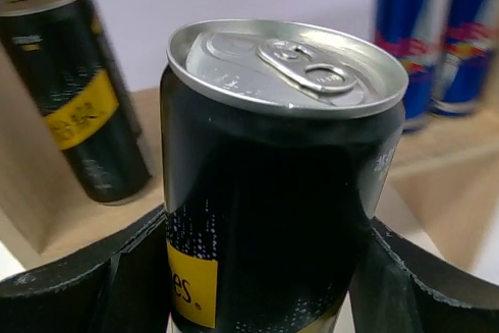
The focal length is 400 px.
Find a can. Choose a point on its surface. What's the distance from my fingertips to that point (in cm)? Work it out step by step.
Where the fingertips would meet: pixel (264, 209), depth ≈ 14.9 cm
Can: pixel (45, 23), depth ≈ 21.1 cm
Forward = object depth − fingertip depth = 21.1 − 14.9 = 6.2 cm
Right of the fingertips ≈ -12.0 cm
Down from the fingertips ≈ -9.1 cm
Distance = √(forward² + right² + down²) = √(6.2² + (-12.0)² + (-9.1)²) = 16.3 cm
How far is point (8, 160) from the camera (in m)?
0.253
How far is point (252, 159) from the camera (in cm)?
7.8
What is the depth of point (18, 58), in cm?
21.9
